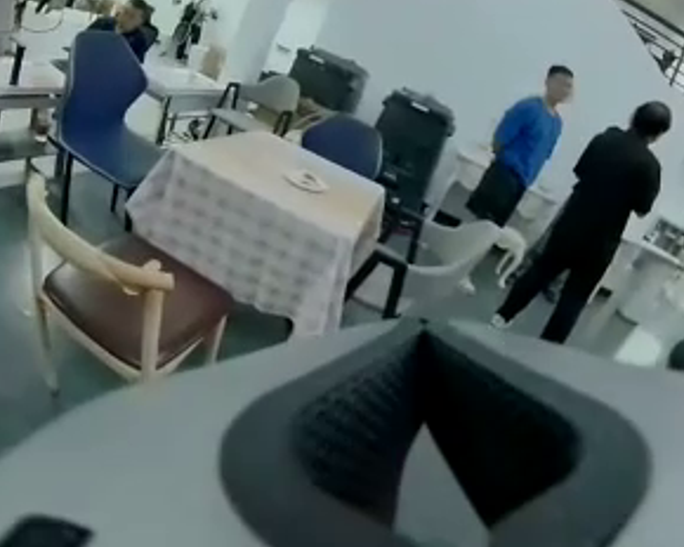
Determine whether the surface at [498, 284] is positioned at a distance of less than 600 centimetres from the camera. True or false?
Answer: true
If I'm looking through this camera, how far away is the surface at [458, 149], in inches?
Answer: 110.0
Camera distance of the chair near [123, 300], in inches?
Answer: 33.5
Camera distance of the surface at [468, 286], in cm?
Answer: 245.1
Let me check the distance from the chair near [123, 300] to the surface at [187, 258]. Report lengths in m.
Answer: 0.340
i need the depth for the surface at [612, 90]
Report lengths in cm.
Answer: 236.8
